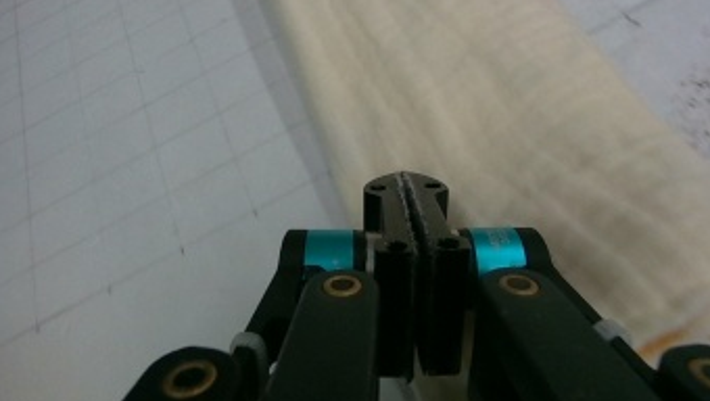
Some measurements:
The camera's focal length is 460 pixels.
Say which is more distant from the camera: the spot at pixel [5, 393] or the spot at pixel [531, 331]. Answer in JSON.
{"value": "spot at pixel [5, 393]"}
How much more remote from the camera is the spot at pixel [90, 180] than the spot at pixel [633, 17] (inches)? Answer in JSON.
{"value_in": 0.9}
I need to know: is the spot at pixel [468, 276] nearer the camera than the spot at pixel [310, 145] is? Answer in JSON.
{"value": true}
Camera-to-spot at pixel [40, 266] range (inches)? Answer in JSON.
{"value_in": 5.5}
